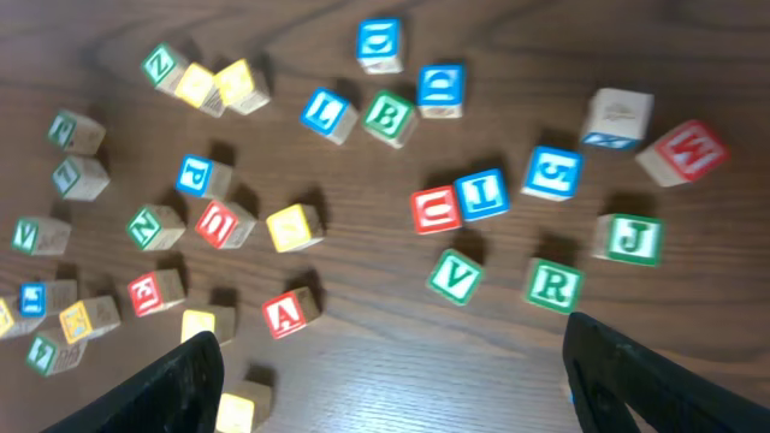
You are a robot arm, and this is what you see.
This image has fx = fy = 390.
I need the approach-axis distance from the fingertips to the green picture cube @ (555, 280). In millimeters, please. Leave out the unit.
Answer:
144
In which direction and by how much should the end effector translate sideways to align with the green picture cube @ (555, 280), in millimeters? Leave out the unit. Positive means right.
Answer:
+114
Fingertips: closer than 480 millimetres to the block @ (688, 152)? True or false?
Answer:
true
Distance the end effector must still advance to come level with the red-lettered cube @ (434, 202), in millimeters? Leave out the unit.
Answer:
186
Quick one: is the red-lettered cube @ (434, 202) leftward of the tool tip? True or false?
Answer:
false
